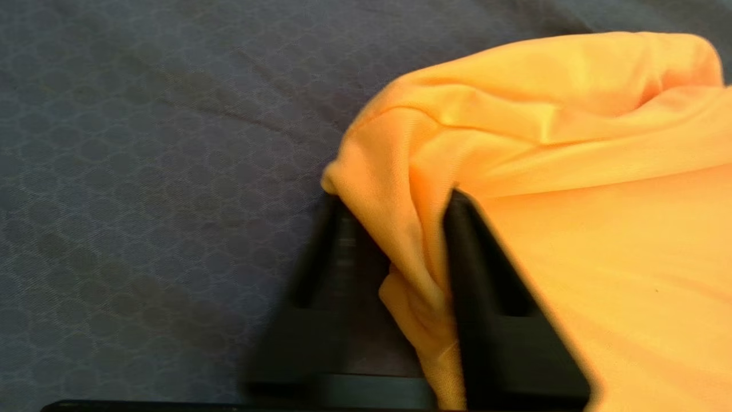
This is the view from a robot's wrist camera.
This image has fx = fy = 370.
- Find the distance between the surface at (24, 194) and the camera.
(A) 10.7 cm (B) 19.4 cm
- A
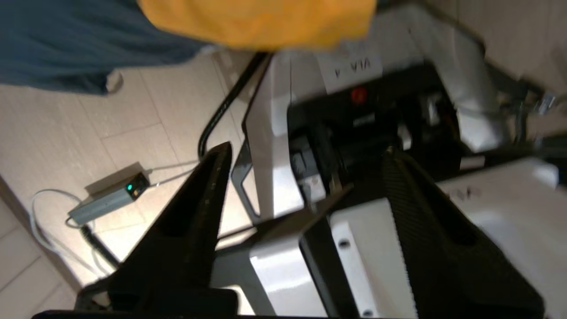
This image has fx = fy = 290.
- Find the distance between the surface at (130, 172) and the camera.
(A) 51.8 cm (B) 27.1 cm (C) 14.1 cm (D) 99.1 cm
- D
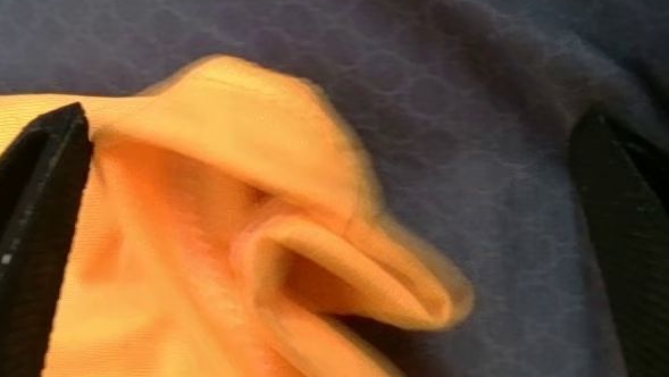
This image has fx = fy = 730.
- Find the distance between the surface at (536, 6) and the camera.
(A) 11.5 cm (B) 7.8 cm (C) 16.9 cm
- A
